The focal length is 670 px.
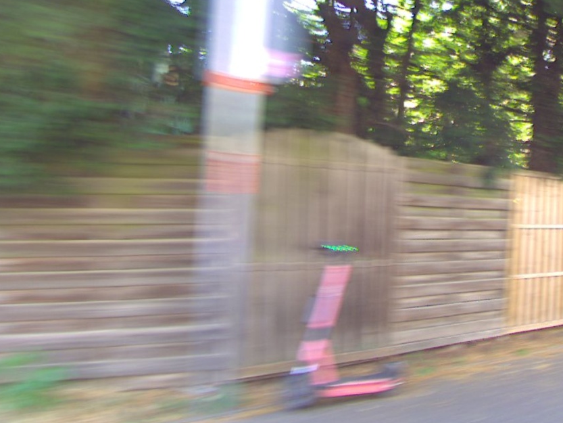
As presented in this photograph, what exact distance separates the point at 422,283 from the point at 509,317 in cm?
154

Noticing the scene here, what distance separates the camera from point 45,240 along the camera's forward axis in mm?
4810

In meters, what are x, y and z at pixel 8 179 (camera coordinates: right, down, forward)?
(-1.86, -0.20, 4.73)

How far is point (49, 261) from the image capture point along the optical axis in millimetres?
4841

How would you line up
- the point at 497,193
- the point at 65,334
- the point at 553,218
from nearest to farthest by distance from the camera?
1. the point at 65,334
2. the point at 497,193
3. the point at 553,218

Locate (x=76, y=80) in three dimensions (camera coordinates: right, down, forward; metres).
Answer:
(-1.25, -0.77, 4.23)

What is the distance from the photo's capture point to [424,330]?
638 centimetres

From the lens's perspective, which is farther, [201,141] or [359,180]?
[359,180]

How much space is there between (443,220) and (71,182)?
3.51 metres

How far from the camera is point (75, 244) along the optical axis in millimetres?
4837

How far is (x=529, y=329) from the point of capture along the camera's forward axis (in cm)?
755

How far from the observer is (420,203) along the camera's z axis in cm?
634

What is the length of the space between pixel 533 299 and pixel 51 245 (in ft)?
17.6

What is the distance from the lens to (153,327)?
494cm

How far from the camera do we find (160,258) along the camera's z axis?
5.00 metres

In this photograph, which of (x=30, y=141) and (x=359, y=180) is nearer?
(x=30, y=141)

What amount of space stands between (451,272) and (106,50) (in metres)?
4.07

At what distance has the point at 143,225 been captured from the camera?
4988mm

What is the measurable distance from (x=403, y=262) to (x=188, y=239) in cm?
216

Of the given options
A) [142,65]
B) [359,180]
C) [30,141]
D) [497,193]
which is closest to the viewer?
[30,141]

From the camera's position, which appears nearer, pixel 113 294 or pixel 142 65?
pixel 142 65

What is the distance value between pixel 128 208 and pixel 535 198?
4778 millimetres

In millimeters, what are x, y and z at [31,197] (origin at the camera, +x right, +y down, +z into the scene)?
(-1733, -91, 4802)
